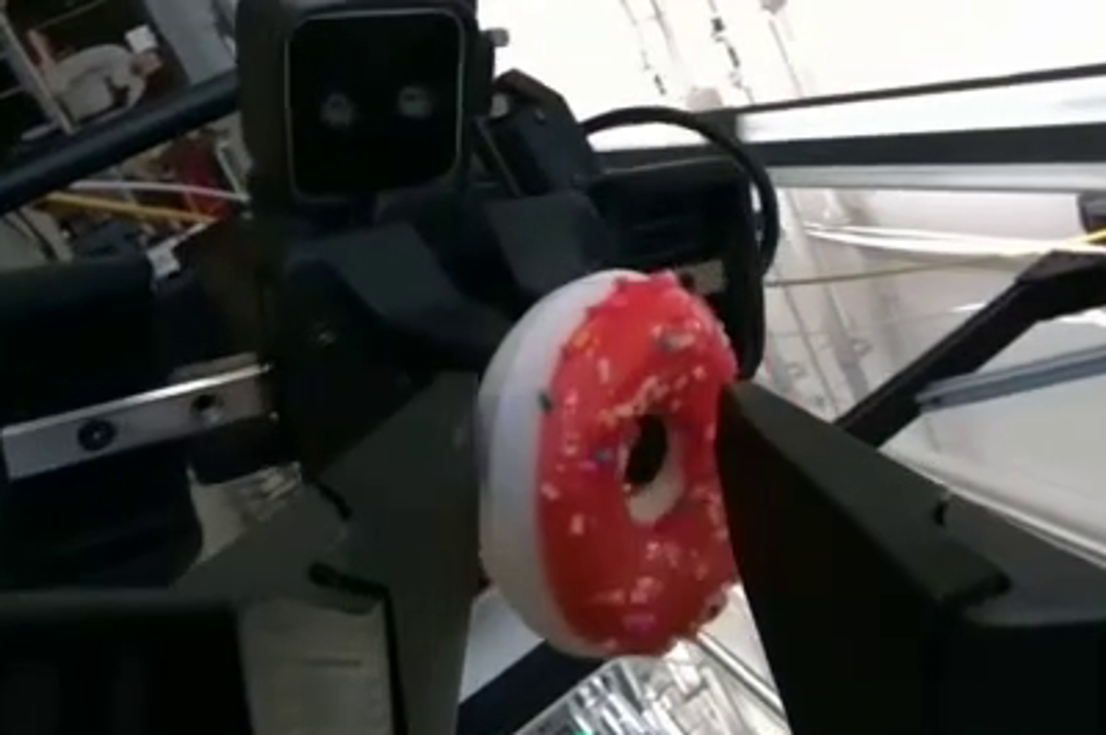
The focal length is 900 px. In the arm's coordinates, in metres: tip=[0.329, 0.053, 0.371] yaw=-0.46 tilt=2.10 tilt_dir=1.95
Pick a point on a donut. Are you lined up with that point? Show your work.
Donut: pixel (620, 460)
Spot straight below the gripper: (517, 489)
Error right in the image ≈ 0.004 m
Error up in the image ≈ 0.000 m
Image right, in the arm's axes = (cos(yaw), sin(yaw)) = (cos(-0.46), sin(-0.46)) = (0.896, -0.444)
Image up, in the arm's axes = (-sin(yaw), cos(yaw)) = (0.444, 0.896)
Move = error right × image right + error up × image up = 0.004 × (0.896, -0.444) + 0.000 × (0.444, 0.896) = (0.004, -0.002) m
Target = tip + move = (0.329, 0.053) + (0.004, -0.002) = (0.333, 0.051) m
Length of the move = √(0.004² + (-0.002)²) = 0.004 m
Lined up (within 0.02 m)? 0.004 < 0.02, so yes
